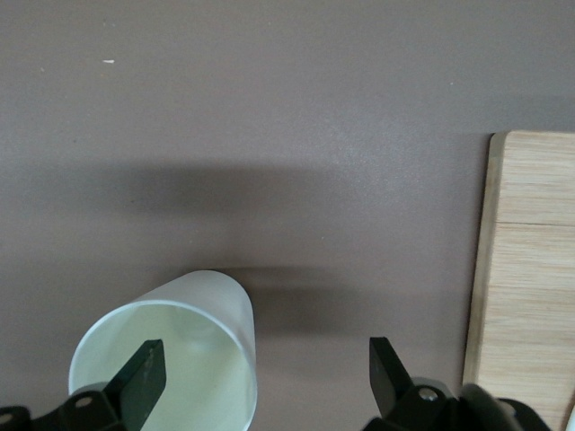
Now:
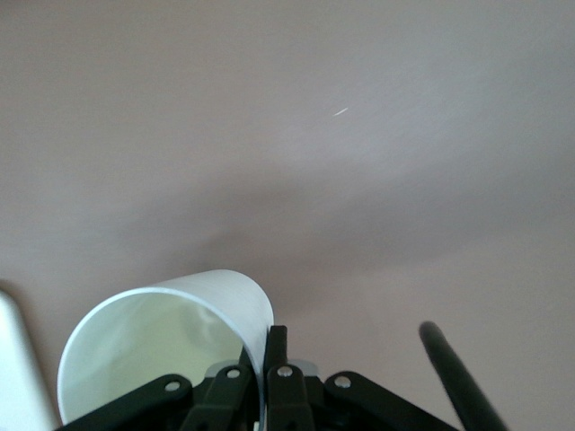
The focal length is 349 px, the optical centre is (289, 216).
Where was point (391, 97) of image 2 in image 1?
[187, 65]
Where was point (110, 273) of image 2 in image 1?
out of view
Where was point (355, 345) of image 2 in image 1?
[47, 375]
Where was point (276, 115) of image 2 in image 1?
[26, 29]
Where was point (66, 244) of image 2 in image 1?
out of view
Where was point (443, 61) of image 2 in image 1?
[268, 44]
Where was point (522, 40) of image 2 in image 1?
[372, 58]
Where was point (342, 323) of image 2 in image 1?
[38, 341]
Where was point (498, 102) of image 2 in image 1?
[320, 125]
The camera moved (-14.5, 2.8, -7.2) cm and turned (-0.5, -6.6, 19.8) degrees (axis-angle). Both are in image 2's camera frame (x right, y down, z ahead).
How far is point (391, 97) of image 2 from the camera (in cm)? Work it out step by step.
Same point in image 1: (187, 65)
Lens distortion: small
Without the rotation = (187, 65) rotated by (0.5, 6.6, -19.8) degrees = (185, 102)
Shift in x = 185 − 391 = -206 px
Pixels from centre = 185 − 289 = -104 px
Depth = (focal length × move right − pixels from centre × move ahead) / shift = (349 × (-14.5) − (-104) × (-7.2)) / (-206) = (-5060.5 − 748.8) / (-206) = -5809.3 / (-206) = 28.2 cm
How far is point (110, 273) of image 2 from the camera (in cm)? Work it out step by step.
Same point in image 1: out of view, so can't triangulate
Depth ≈ 31.7 cm
